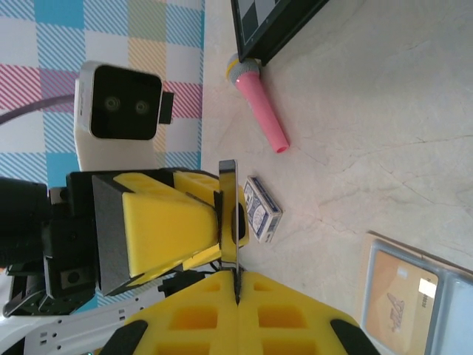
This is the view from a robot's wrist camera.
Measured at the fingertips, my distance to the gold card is 223 mm.
